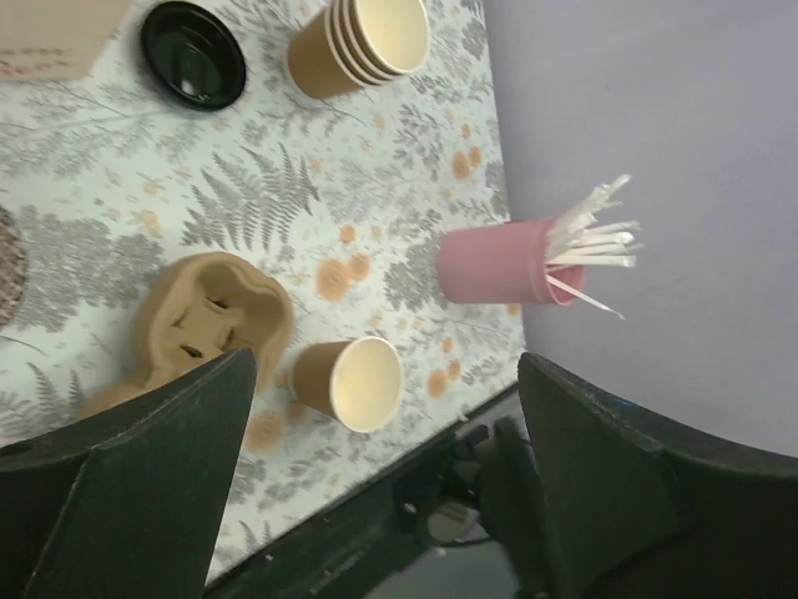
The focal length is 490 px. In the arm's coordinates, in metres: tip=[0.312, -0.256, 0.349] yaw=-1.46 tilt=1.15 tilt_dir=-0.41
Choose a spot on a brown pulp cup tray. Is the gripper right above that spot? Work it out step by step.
Brown pulp cup tray: pixel (212, 305)
Spot straight below the gripper: (70, 337)
Offset right in the picture ≈ 0.089 m
Offset up in the picture ≈ 0.026 m
Picture right, in the arm's axes = (cos(yaw), sin(yaw)) = (cos(-1.46), sin(-1.46)) = (0.111, -0.994)
Picture up, in the arm's axes = (-sin(yaw), cos(yaw)) = (0.994, 0.111)
Move = offset right · picture right + offset up · picture up = 0.089 · (0.111, -0.994) + 0.026 · (0.994, 0.111) = (0.036, -0.086) m
Target = tip + move = (0.312, -0.256) + (0.036, -0.086) = (0.348, -0.342) m
Distance to move = √(0.036² + (-0.086)²) = 0.093 m
Lined up (within 0.02 m)? 0.093 ≥ 0.02, so no
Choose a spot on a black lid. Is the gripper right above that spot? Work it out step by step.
Black lid: pixel (192, 53)
Spot straight below the gripper: (70, 337)
Offset right in the picture ≈ 0.078 m
Offset up in the picture ≈ 0.243 m
Picture right, in the arm's axes = (cos(yaw), sin(yaw)) = (cos(-1.46), sin(-1.46)) = (0.111, -0.994)
Picture up, in the arm's axes = (-sin(yaw), cos(yaw)) = (0.994, 0.111)
Move = offset right · picture right + offset up · picture up = 0.078 · (0.111, -0.994) + 0.243 · (0.994, 0.111) = (0.250, -0.051) m
Target = tip + move = (0.312, -0.256) + (0.250, -0.051) = (0.562, -0.307) m
Distance to move = √(0.250² + (-0.051)²) = 0.255 m
Lined up (within 0.02 m)? 0.255 ≥ 0.02, so no
